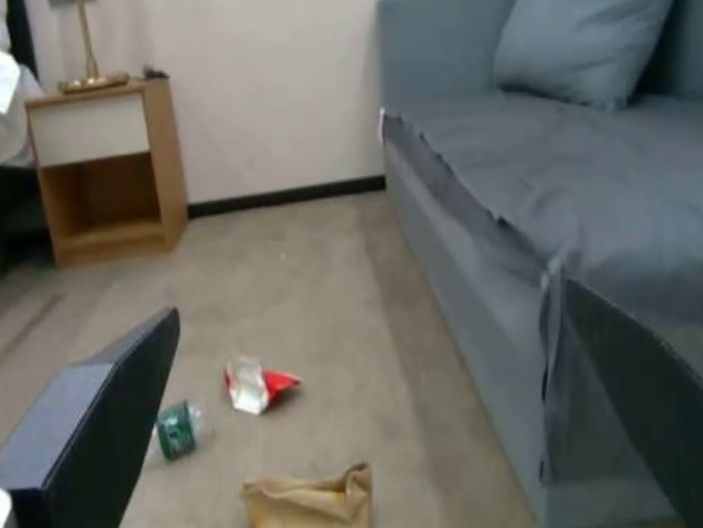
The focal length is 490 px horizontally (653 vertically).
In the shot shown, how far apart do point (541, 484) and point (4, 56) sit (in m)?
1.531

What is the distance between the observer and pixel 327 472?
0.776 m

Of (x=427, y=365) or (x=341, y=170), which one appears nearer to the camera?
(x=427, y=365)

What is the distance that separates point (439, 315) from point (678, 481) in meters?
1.056

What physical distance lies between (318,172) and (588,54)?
1.087m

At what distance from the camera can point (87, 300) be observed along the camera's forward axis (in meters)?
1.422

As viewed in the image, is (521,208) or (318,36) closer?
(521,208)

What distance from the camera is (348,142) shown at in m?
1.990

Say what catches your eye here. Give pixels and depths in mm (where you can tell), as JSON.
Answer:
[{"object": "crumpled brown paper bag", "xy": [310, 504], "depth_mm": 664}, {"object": "clear green-label bottle", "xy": [180, 427]}, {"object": "red-and-white packet", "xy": [258, 383], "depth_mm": 914}]

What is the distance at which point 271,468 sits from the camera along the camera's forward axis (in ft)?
2.611

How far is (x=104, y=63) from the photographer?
182.0cm

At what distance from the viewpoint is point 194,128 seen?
191.3cm

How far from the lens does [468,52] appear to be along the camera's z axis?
1751 millimetres

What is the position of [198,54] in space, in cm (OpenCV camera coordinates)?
(-59.0, -60.6, 184.8)

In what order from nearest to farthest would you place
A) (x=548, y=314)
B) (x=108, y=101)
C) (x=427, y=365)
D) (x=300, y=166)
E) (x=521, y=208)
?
(x=548, y=314)
(x=521, y=208)
(x=427, y=365)
(x=108, y=101)
(x=300, y=166)

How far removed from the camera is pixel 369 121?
197.5cm

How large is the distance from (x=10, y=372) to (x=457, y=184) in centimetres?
107.1

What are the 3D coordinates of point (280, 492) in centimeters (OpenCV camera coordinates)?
(-9.8, 23.8, 67.6)
